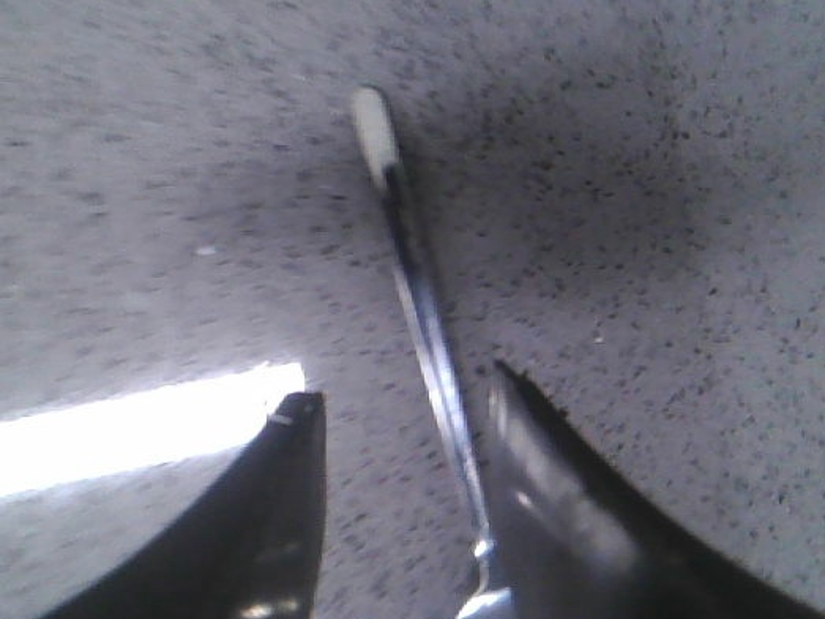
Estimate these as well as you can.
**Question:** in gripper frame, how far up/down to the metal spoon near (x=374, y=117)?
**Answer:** Shift 0.024 m up.

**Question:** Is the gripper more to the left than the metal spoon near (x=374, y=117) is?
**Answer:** No

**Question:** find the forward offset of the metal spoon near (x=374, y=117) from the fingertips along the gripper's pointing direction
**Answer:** Something like 0.119 m.

